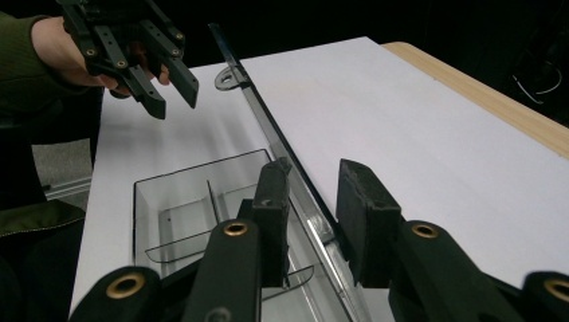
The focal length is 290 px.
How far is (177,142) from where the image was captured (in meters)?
0.365

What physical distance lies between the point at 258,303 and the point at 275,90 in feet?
1.369

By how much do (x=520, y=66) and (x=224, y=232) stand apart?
65.58 inches

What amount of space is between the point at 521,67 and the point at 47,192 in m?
2.096

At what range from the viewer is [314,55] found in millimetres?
537

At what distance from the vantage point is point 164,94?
458mm

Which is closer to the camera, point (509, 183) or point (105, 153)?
point (509, 183)

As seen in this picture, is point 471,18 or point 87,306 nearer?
point 87,306

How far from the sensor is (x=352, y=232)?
3.19 inches

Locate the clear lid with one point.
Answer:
(282, 144)

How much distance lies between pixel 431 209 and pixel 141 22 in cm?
31.2

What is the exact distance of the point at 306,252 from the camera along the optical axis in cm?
24.5

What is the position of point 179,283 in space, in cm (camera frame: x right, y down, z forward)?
(-2.2, 2.6, 6.1)

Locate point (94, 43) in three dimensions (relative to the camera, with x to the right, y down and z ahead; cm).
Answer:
(-15.2, -9.6, 23.3)

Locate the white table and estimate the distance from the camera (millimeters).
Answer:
(415,126), 363 millimeters

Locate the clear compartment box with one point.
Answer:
(181, 215)

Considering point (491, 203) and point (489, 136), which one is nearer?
point (491, 203)

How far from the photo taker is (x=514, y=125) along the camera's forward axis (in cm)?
41.4

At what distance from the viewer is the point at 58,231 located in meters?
0.341

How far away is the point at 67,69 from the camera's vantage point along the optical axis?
276mm
